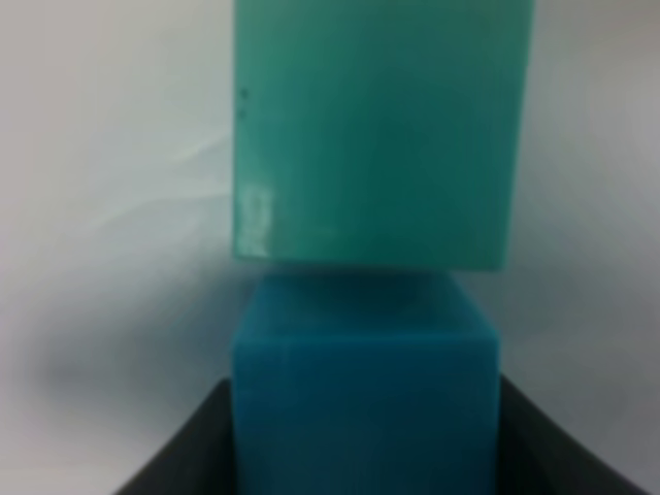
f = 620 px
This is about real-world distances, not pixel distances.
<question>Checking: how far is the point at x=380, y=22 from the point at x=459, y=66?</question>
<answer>1.3 cm</answer>
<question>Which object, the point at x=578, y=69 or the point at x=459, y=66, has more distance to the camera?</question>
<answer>the point at x=578, y=69</answer>
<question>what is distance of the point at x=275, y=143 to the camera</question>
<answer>8.8 cm</answer>
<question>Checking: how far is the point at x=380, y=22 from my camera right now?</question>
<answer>8.5 cm</answer>
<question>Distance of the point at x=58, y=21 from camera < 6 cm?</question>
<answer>no</answer>
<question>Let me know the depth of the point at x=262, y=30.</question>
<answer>8.4 cm</answer>
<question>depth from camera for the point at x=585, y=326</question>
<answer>12.4 cm</answer>
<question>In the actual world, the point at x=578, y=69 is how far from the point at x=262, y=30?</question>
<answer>6.2 cm</answer>
